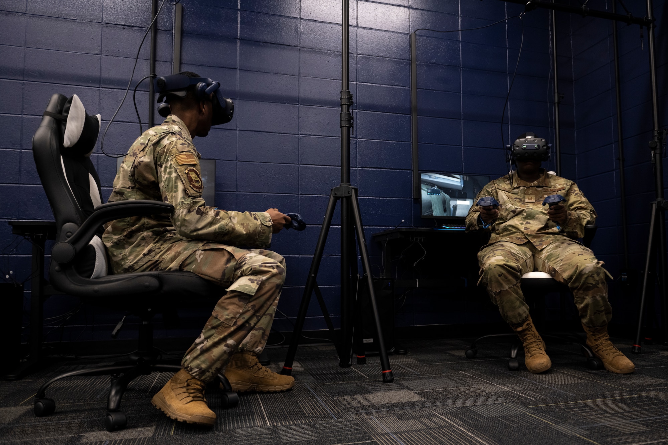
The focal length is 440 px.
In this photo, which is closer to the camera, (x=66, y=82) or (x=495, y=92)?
(x=66, y=82)

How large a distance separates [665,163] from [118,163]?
3578 millimetres

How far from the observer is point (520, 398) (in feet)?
5.23

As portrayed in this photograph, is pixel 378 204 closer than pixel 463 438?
No

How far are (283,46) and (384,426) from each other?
2658mm

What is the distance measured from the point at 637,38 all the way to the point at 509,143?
1.12 metres

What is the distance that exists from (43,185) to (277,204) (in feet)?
5.63

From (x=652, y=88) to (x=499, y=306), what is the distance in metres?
1.84

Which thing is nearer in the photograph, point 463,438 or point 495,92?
point 463,438

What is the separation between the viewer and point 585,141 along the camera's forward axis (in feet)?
11.7

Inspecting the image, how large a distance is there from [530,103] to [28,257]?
377 centimetres

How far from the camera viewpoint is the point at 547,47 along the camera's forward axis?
12.0 feet

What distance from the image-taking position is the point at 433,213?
3.00m

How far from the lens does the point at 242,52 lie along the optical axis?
3.04 metres

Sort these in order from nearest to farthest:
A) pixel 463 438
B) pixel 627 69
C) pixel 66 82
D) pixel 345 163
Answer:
pixel 463 438, pixel 345 163, pixel 66 82, pixel 627 69

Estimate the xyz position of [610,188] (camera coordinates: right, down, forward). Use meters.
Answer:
(2.12, -0.26, 3.36)

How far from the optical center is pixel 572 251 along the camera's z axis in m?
2.21

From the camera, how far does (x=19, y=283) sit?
8.49ft

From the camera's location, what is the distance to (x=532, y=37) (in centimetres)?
364

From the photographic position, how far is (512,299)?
2.12 m

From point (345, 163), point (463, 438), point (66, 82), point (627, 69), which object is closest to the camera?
point (463, 438)

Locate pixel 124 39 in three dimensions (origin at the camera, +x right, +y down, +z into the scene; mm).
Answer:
(-1374, -1201, 2863)

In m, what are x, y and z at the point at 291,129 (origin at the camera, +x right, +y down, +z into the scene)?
(-0.30, -0.66, 3.10)
